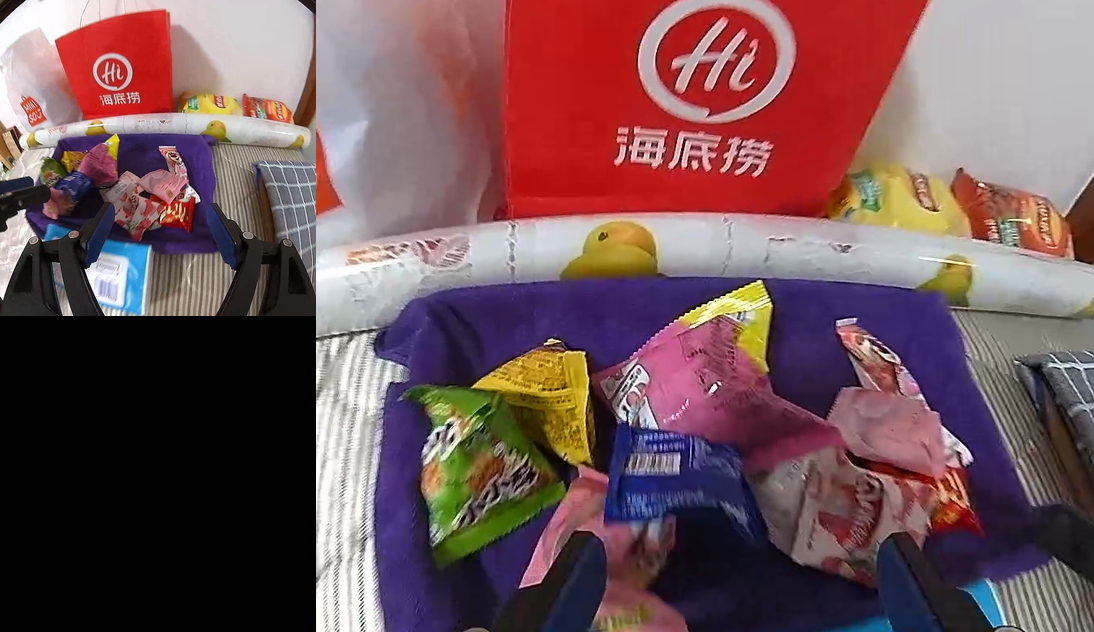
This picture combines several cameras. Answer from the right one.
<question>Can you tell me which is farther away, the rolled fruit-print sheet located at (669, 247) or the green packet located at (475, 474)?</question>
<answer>the rolled fruit-print sheet</answer>
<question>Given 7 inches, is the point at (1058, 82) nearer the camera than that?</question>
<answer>nope</answer>
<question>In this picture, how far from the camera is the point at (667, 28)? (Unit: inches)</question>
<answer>9.1 inches</answer>
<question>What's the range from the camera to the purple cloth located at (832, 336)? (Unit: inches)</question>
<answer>12.8 inches</answer>
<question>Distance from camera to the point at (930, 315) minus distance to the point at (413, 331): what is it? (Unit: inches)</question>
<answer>3.5 inches</answer>
